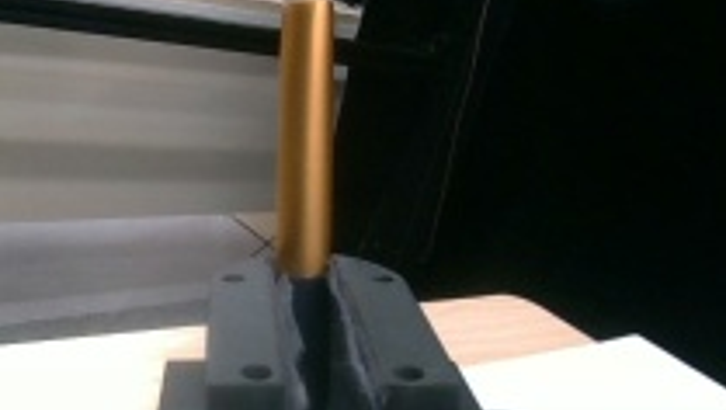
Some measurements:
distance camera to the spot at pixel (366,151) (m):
1.4
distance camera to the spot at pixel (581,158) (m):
1.4
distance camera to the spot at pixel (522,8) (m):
1.4
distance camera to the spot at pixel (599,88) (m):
1.4
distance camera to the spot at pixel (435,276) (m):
1.6
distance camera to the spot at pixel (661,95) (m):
1.3
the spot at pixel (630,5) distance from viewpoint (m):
1.4
